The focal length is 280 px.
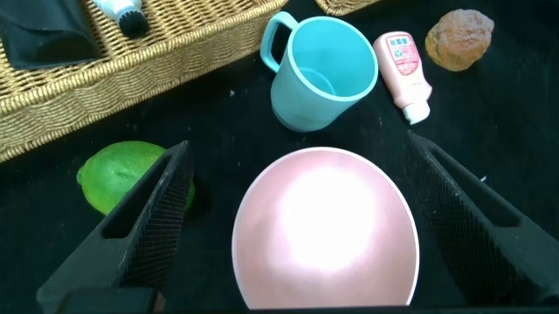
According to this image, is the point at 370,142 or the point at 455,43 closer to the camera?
the point at 370,142

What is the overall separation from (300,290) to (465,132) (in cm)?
29.7

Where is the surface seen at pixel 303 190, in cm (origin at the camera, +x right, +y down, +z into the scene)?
(2.8, 3.3, 26.6)

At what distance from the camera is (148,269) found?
0.248 ft

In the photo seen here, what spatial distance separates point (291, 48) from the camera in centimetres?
22.3

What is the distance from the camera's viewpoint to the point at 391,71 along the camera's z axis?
13.34 inches

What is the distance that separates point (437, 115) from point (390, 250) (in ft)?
0.70

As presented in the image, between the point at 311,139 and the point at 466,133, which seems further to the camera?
the point at 466,133

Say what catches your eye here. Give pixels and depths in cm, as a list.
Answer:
- bowl (325,231): 27.5 cm

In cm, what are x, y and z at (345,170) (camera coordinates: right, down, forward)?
(6.3, 1.3, 24.9)

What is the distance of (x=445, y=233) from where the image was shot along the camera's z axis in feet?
0.30

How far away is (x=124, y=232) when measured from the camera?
0.250 feet

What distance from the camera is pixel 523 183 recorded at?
36.4cm

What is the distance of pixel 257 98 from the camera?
1.015 feet

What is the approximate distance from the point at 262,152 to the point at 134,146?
0.12 meters

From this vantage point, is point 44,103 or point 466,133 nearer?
point 44,103

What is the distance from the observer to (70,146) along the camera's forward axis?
0.823 ft

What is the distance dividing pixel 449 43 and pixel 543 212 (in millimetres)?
248
